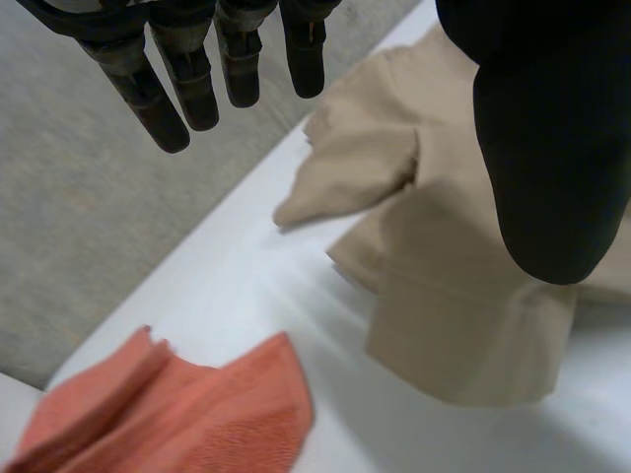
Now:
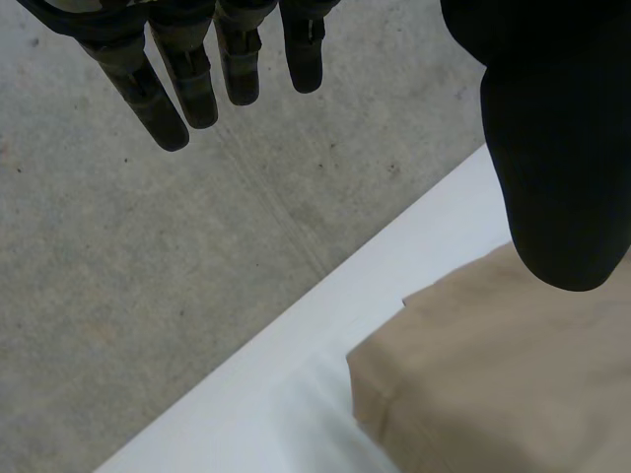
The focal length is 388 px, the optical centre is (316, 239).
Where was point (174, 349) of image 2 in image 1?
[154, 210]
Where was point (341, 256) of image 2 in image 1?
[305, 109]
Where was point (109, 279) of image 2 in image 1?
[76, 145]
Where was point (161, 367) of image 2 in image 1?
[145, 227]
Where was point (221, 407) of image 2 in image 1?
[208, 249]
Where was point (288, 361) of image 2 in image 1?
[263, 201]
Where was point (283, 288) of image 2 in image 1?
[251, 144]
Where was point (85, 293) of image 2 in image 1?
[54, 160]
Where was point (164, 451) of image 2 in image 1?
[163, 291]
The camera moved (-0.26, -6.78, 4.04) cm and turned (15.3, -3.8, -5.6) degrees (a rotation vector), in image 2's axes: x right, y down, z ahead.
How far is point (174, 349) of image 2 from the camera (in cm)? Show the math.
In image 1: (154, 210)
Lens distortion: small
Corrected for the turn = (154, 210) rotated by (-15.3, 3.8, 5.6) degrees = (180, 299)
Disparity in y = 299 - 349 = -50 px
Pixels from centre = 299 - 239 = 60 px
Depth = (focal length * move down - pixels from centre * move ahead) / disparity = (388 * (-6.78) - 60 * 4.04) / (-50) = (-2630.64 - 242.4) / (-50) = -2873.04 / (-50) = 57.5 cm
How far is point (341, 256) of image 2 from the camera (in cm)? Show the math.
In image 1: (305, 109)
Lens distortion: small
Corrected for the turn = (305, 109) rotated by (-15.3, 3.8, 5.6) degrees = (338, 218)
Disparity in y = 218 - 256 = -38 px
Pixels from centre = 218 - 239 = -21 px
Depth = (focal length * move down - pixels from centre * move ahead) / disparity = (388 * (-6.78) - (-21) * 4.04) / (-38) = (-2630.64 - (-84.84)) / (-38) = -2545.8 / (-38) = 67.0 cm
